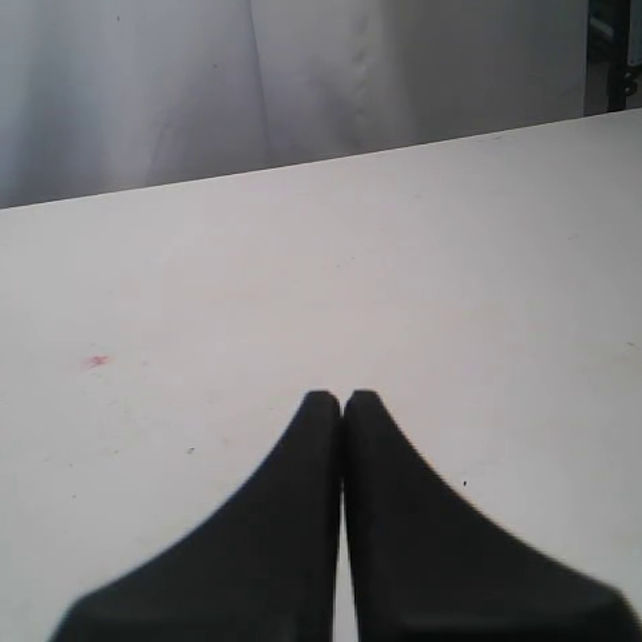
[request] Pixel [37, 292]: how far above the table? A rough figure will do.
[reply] 0 centimeters
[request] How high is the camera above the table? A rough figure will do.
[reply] 27 centimeters
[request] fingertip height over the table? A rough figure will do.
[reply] 18 centimeters
